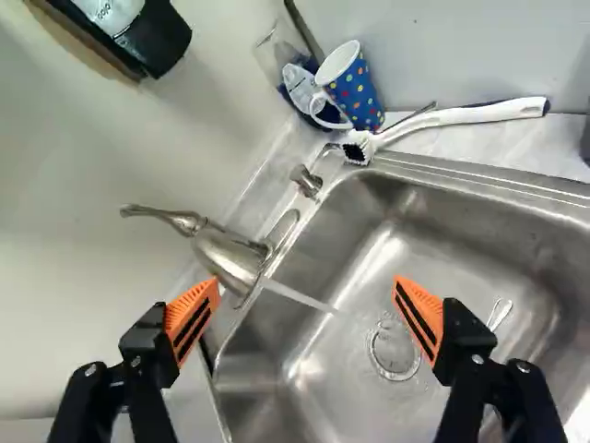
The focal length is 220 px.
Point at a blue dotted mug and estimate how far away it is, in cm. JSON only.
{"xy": [343, 76], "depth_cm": 35.4}
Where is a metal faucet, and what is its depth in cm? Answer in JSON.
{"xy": [232, 257], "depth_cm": 22.9}
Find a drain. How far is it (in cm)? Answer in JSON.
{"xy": [396, 357], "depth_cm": 45.4}
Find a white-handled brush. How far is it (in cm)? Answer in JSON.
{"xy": [359, 145], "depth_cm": 39.3}
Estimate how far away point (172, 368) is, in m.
0.120
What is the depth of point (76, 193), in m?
0.359
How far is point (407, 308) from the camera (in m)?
0.156
